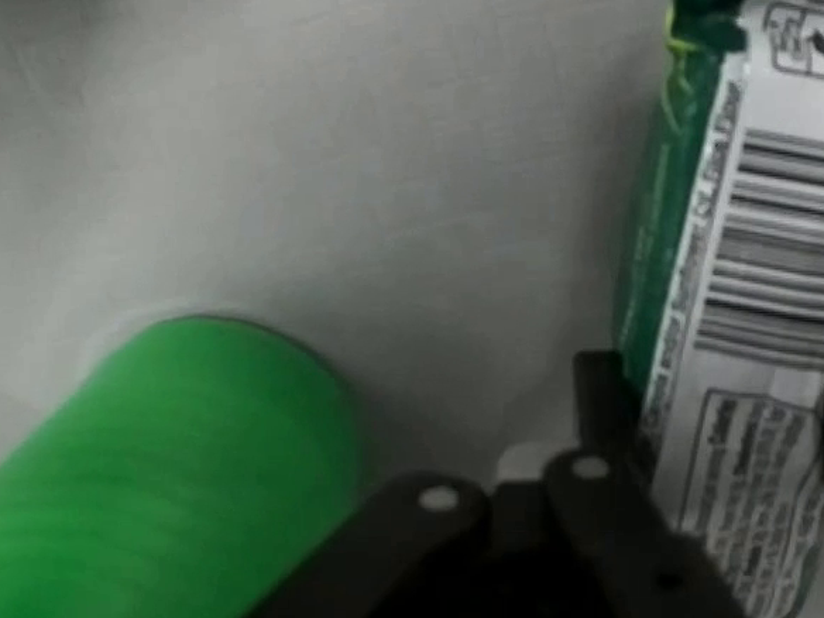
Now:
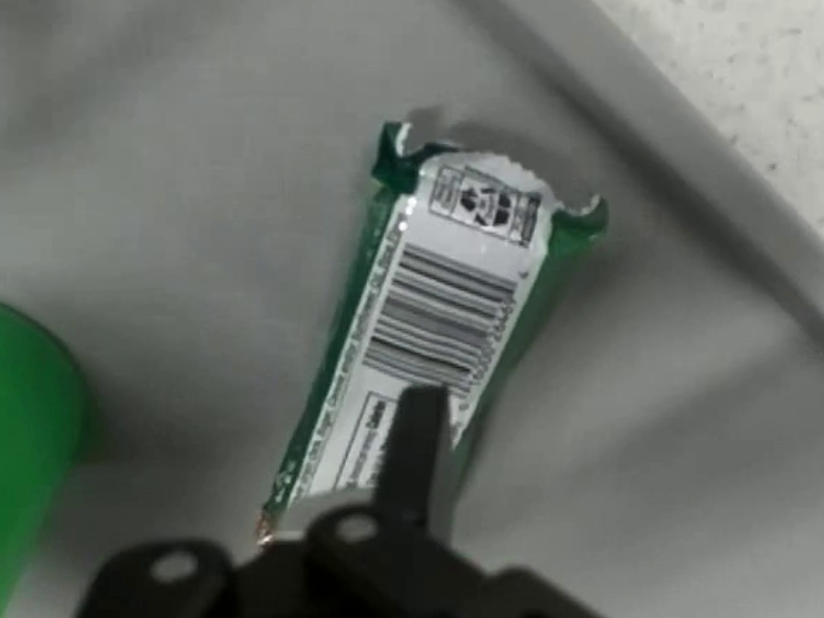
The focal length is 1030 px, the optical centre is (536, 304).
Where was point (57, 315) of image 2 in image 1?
[308, 321]
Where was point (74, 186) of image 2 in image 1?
[303, 148]
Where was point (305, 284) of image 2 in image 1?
[603, 214]
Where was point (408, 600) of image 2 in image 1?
on the gripper
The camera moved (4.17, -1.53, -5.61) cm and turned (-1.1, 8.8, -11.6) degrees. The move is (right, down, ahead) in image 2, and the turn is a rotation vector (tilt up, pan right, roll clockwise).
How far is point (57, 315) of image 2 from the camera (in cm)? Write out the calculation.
In image 1: (308, 321)
Lens distortion: small
With the camera's turn undone = (308, 321) rotated by (1.1, -8.8, 11.6) degrees = (139, 237)
Shift in x = 139 - 57 = 82 px
Pixels from centre = 139 - 536 = -397 px
Depth = (focal length * move right - pixels from centre * move ahead) / shift = (1030 * 4.17 - (-397) * (-5.61)) / 82 = (4295.1 - 2227.17) / 82 = 2067.93 / 82 = 25.2 cm
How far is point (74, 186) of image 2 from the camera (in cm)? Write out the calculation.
In image 1: (303, 148)
Lens distortion: small
With the camera's turn undone = (303, 148) rotated by (1.1, -8.8, 11.6) degrees = (170, 58)
Shift in y = 58 - 186 = -128 px
Pixels from centre = 58 - 304 = -246 px
Depth = (focal length * move down - pixels from centre * move ahead) / shift = (1030 * (-1.53) - (-246) * (-5.61)) / (-128) = (-1575.9 - 1380.06) / (-128) = -2955.96 / (-128) = 23.1 cm
